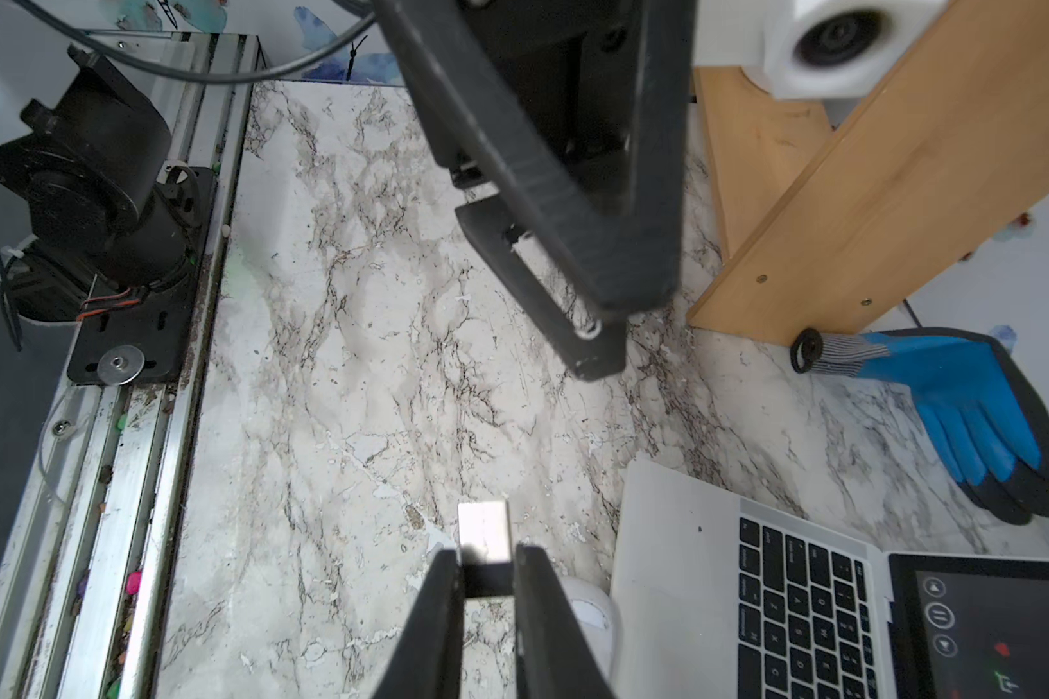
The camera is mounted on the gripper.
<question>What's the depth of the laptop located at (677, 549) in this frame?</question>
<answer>0.321 m</answer>
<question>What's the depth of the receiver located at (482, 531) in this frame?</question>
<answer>0.101 m</answer>
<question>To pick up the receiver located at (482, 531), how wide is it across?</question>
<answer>0.012 m</answer>
